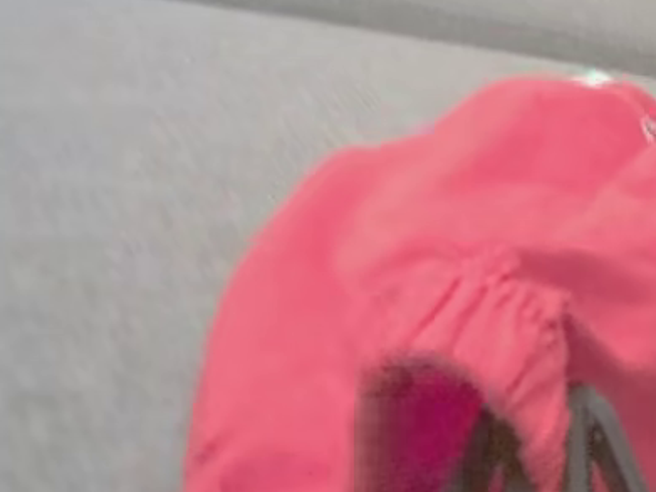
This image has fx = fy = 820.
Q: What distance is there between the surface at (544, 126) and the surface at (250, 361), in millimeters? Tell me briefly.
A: Straight-line distance, the surface at (544, 126) to the surface at (250, 361): 116 millimeters.
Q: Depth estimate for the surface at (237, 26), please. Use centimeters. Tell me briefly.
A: The camera is separated from the surface at (237, 26) by 34.6 centimeters.
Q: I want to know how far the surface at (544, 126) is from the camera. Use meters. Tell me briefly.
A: The camera sees the surface at (544, 126) at a depth of 0.232 meters.
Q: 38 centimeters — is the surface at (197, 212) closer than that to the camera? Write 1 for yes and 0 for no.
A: 1
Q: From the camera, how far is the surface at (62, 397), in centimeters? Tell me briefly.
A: The estimated depth of the surface at (62, 397) from the camera is 17.0 centimeters.
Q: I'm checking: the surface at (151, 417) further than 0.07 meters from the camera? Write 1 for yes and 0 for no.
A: 1
